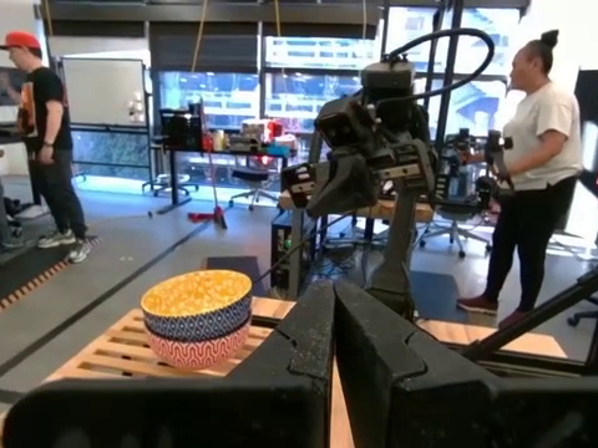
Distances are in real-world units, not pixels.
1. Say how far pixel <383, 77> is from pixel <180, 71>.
16 feet
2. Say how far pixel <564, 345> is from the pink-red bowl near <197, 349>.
9 feet
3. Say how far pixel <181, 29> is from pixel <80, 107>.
5 feet
